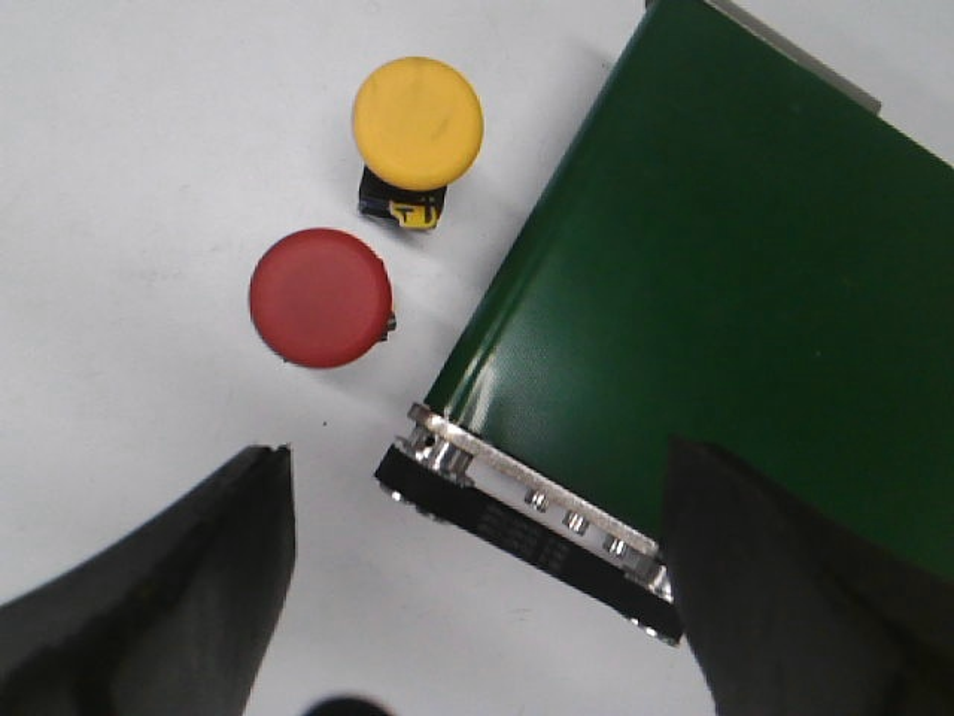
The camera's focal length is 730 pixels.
the depth at the red-capped button seen at (319, 294)? Report lengths in millimeters. -> 201
Does the yellow button seen at (419, 118) measure wider than 20 millimeters across? Yes or no? -> Yes
Set the gripper width for the red-capped button seen at (319, 294): how wide is it? Report lengths in millimeters. -> 38
What depth would a depth sensor at the camera report for the yellow button seen at (419, 118)? Report lengths in millimeters. -> 212
